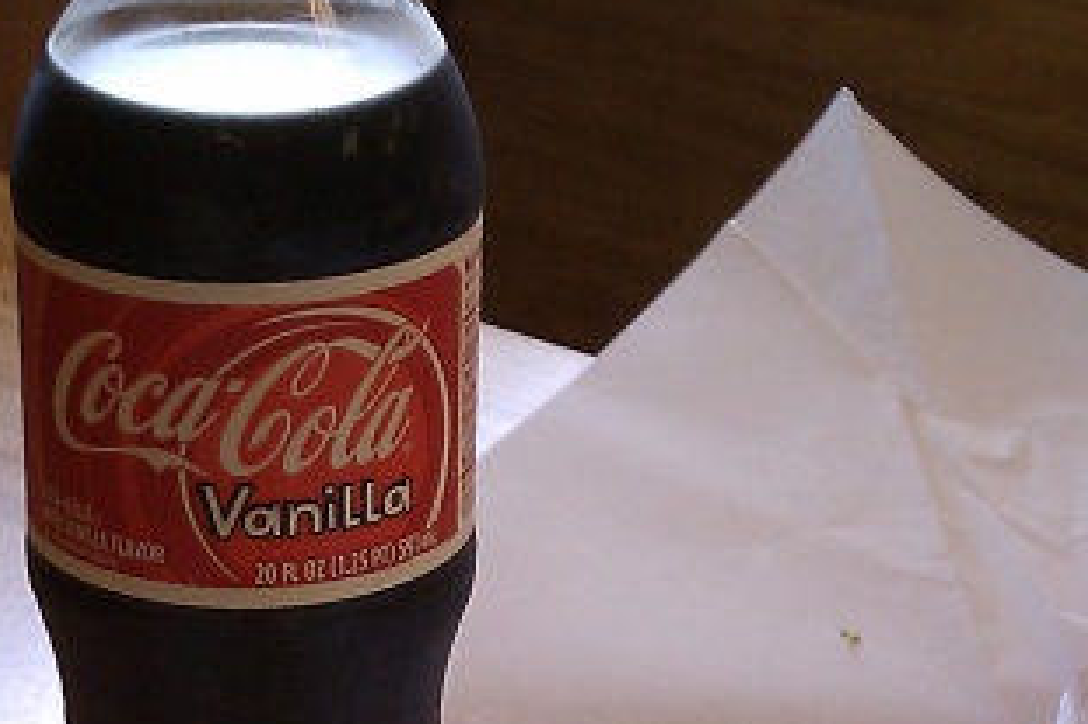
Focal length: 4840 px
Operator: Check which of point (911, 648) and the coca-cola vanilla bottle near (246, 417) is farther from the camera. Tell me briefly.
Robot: Point (911, 648) is farther.
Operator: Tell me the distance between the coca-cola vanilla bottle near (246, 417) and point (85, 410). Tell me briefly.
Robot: Approximately 2.7 centimeters.
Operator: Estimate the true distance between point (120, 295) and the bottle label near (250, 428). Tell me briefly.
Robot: Just about 2.8 centimeters.
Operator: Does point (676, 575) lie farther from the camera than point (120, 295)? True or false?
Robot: true
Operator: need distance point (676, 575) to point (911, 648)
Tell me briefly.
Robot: It's about 4.8 centimeters.
